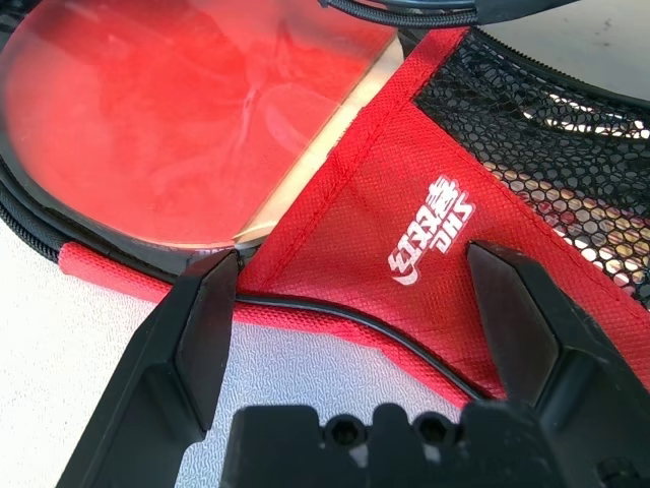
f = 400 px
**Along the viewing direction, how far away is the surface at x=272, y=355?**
It's about 12.8 cm away.

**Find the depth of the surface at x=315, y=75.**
Somewhere near 15.5 cm.

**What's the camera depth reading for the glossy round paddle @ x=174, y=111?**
Approximately 15.3 cm.

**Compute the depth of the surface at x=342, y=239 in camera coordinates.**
That's 12.8 cm.

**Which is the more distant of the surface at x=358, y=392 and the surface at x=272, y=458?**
The surface at x=358, y=392 is further.

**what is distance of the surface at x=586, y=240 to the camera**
I'd say 12.0 cm.

